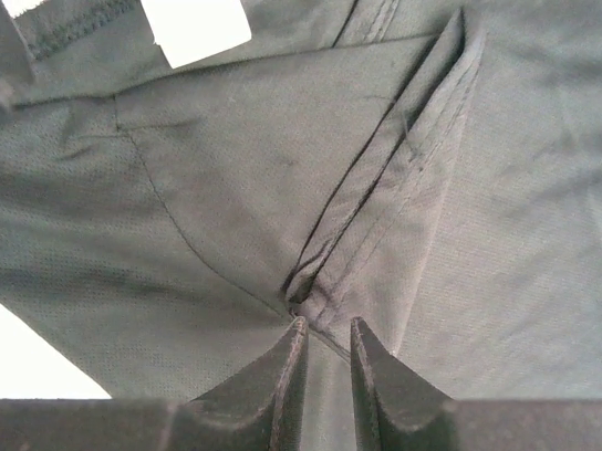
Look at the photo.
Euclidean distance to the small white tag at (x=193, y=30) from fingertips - 4.3 in
